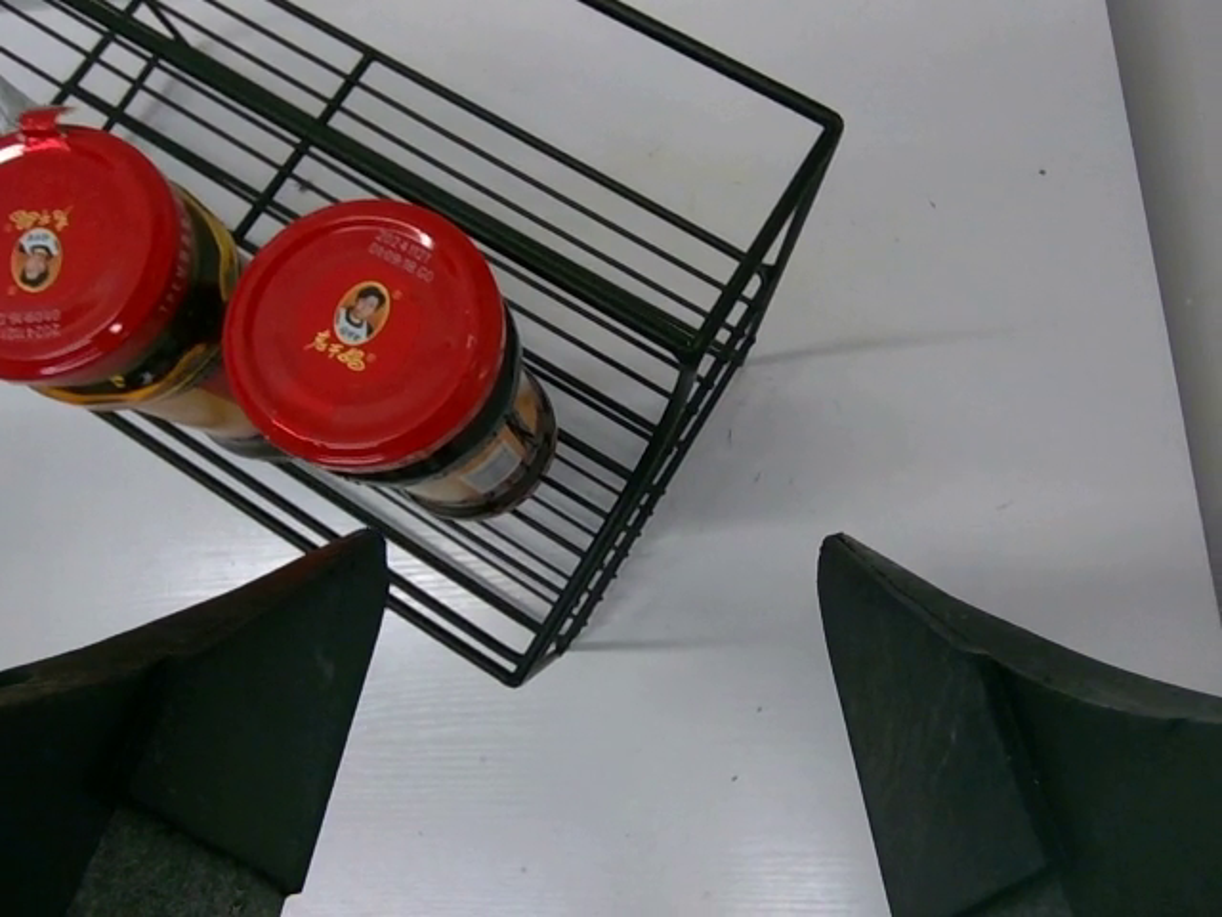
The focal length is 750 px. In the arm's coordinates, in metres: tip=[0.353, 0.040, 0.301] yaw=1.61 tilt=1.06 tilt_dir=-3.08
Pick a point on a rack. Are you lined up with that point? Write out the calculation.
Rack: at (652, 323)
Where the gripper would land if lowered straight down: (644, 581)
Gap right in the image ≈ 0.010 m
Gap up in the image ≈ 0.064 m
Image right, in the arm's axes = (cos(yaw), sin(yaw)) = (cos(1.61), sin(1.61)) = (-0.039, 0.999)
Image up, in the arm's axes = (-sin(yaw), cos(yaw)) = (-0.999, -0.039)
Move = gap right × image right + gap up × image up = 0.010 × (-0.039, 0.999) + 0.064 × (-0.999, -0.039) = (-0.064, 0.007) m
Goal = tip + move = (0.353, 0.040) + (-0.064, 0.007) = (0.289, 0.047) m
Length of the move = √((-0.064)² + 0.007²) = 0.064 m
Lined up (within 0.02 m)? 0.064 ≥ 0.02, so no
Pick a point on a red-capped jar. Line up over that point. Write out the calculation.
Red-capped jar: at (371, 335)
Where the gripper would land if lowered straight down: (644, 581)
Gap right in the image ≈ -0.054 m
Gap up in the image ≈ 0.050 m
Image right, in the arm's axes = (cos(yaw), sin(yaw)) = (cos(1.61), sin(1.61)) = (-0.039, 0.999)
Image up, in the arm's axes = (-sin(yaw), cos(yaw)) = (-0.999, -0.039)
Move = gap right × image right + gap up × image up = -0.054 × (-0.039, 0.999) + 0.050 × (-0.999, -0.039) = (-0.048, -0.056) m
Goal = tip + move = (0.353, 0.040) + (-0.048, -0.056) = (0.305, -0.016) m
Length of the move = √((-0.048)² + (-0.056)²) = 0.074 m
Lined up already (within 0.02 m)? 0.074 ≥ 0.02, so no
